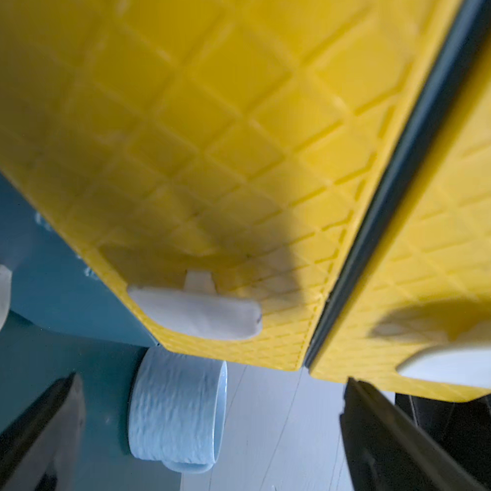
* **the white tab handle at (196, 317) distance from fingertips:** 23 mm
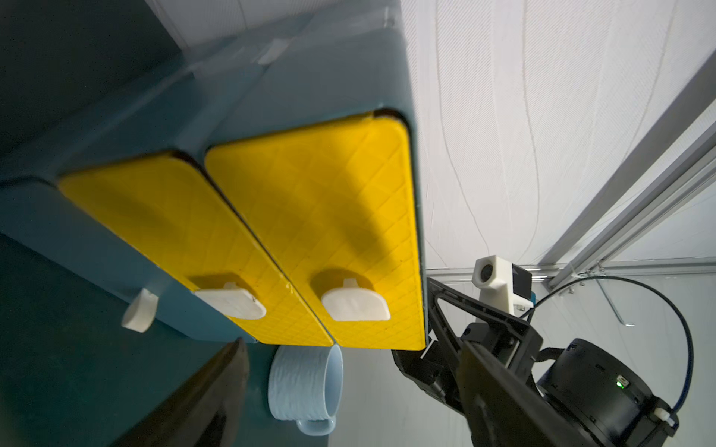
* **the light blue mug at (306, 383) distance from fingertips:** 299 mm
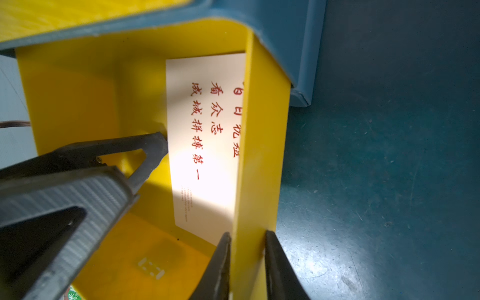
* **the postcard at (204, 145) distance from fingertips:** 72 mm
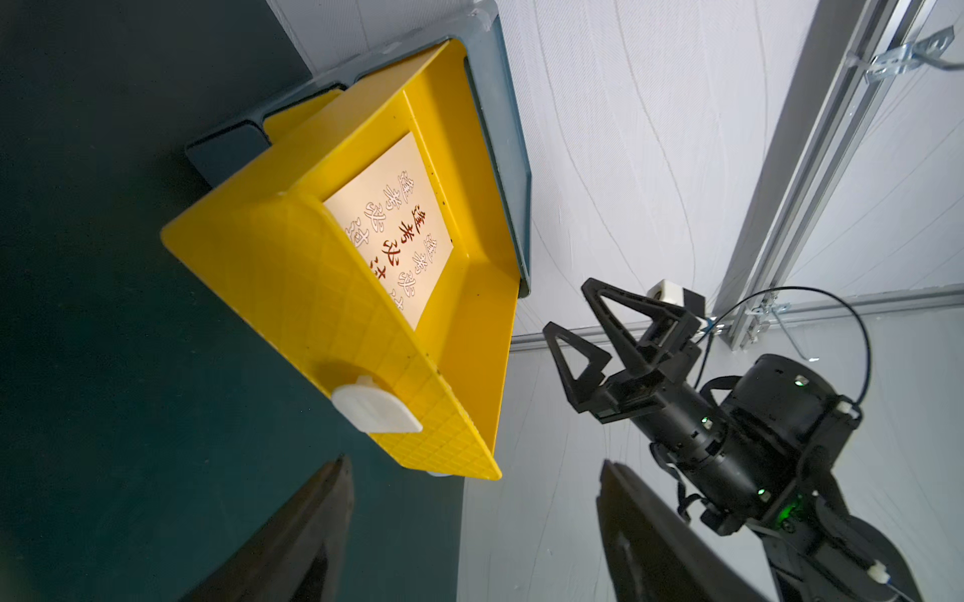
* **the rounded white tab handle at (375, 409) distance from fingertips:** 61 mm
